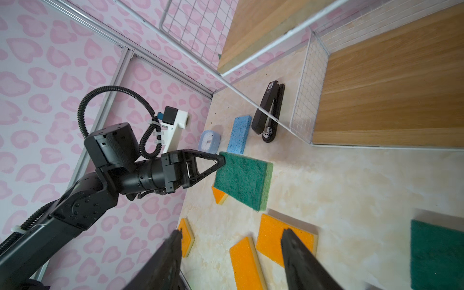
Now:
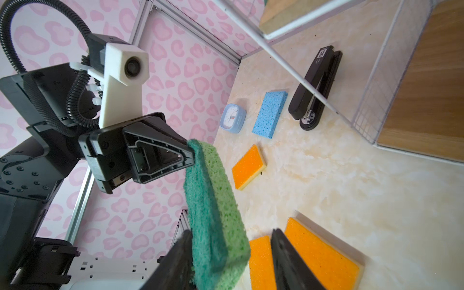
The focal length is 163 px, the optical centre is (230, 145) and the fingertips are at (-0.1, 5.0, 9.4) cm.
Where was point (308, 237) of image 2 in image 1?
[277, 225]
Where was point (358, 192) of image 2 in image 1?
[307, 181]
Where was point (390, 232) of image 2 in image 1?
[329, 204]
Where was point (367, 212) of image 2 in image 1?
[314, 193]
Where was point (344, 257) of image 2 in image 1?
[303, 231]
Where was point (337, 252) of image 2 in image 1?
[298, 229]
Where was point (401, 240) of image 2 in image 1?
[336, 207]
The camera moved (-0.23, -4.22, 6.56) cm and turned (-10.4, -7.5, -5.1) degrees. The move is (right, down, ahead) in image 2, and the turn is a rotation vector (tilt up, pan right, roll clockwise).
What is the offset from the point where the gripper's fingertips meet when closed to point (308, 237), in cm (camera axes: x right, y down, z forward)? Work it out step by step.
Match in image 1: (277, 225)
Lens distortion: small
Without the rotation = (277, 225) rotated by (10.4, 7.5, 5.1) degrees = (291, 198)
Shift in y = 198 − 237 = -39 px
Pixels from centre = 198 − 145 = 53 px
Depth = (focal length × move down − pixels from centre × move ahead) / shift = (163 × (-4.22) − 53 × 6.56) / (-39) = (-687.86 − 347.68) / (-39) = -1035.54 / (-39) = 26.6 cm
Right of the camera ≈ 12.7 cm
Down from the camera ≈ 14.0 cm
Offset = (right, down, depth) − fingertips = (12.7, 14.0, 26.6) − (-0.1, 5.0, 9.4) = (12.8, 9.0, 17.2) cm
Between the fingers? no
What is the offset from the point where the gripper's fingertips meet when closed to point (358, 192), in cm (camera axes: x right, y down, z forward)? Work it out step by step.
Match in image 1: (307, 181)
Lens distortion: small
Without the rotation = (307, 181) rotated by (10.4, 7.5, 5.1) degrees = (330, 160)
Shift in y = 160 − 192 = -32 px
Pixels from centre = 160 − 145 = 15 px
Depth = (focal length × move down − pixels from centre × move ahead) / shift = (163 × (-4.22) − 15 × 6.56) / (-32) = (-687.86 − 98.4) / (-32) = -786.26 / (-32) = 24.6 cm
Right of the camera ≈ 19.4 cm
Down from the camera ≈ 6.6 cm
Offset = (right, down, depth) − fingertips = (19.4, 6.6, 24.6) − (-0.1, 5.0, 9.4) = (19.5, 1.6, 15.2) cm
Between the fingers? no
